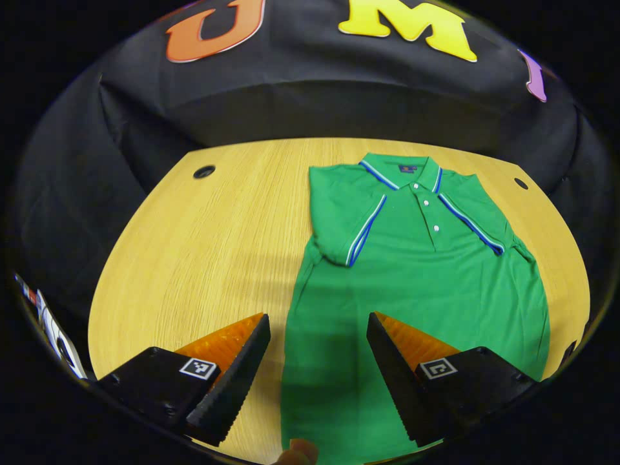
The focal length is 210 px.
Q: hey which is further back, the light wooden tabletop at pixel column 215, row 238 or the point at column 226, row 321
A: The light wooden tabletop at pixel column 215, row 238 is farther.
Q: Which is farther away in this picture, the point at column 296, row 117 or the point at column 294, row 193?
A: The farther one is the point at column 296, row 117.
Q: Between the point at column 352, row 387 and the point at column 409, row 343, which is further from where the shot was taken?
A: The point at column 352, row 387 sits farther back.
